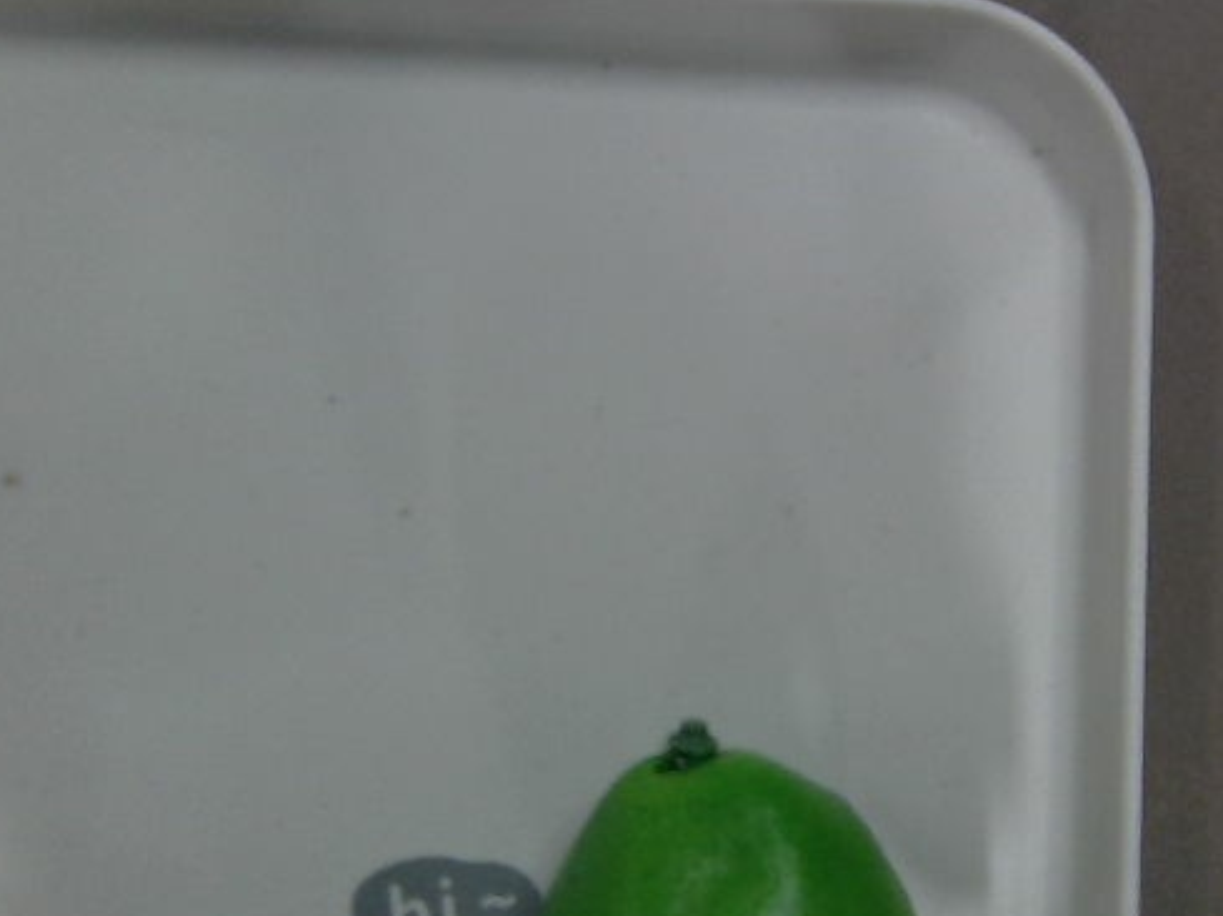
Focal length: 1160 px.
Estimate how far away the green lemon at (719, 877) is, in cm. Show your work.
True size ~ 4.8 cm
Edge pixels: (558, 877), (896, 877)
Apparent size = 896 - 558 = 338 px
Depth = focal length * true size / apparent size = 1160 * 4.8 / 338 = 16.5 cm
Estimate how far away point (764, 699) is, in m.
0.183
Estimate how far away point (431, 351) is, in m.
0.181
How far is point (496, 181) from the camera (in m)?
0.182
